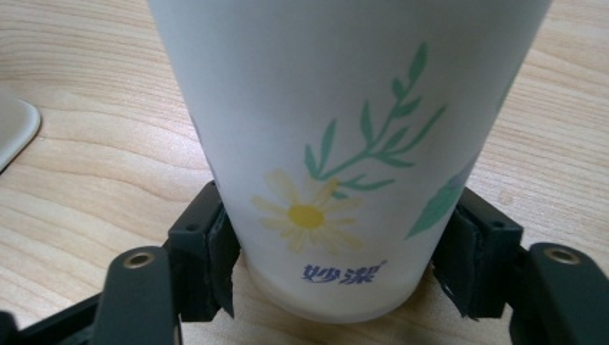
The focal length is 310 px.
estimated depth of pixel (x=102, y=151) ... 130 millimeters
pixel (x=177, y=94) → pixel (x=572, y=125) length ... 167 millimeters
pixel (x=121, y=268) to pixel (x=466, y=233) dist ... 75 millimeters
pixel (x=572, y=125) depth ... 123 millimeters
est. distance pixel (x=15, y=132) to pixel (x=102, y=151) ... 37 millimeters
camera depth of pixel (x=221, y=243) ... 74 millimeters
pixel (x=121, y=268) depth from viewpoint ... 61 millimeters
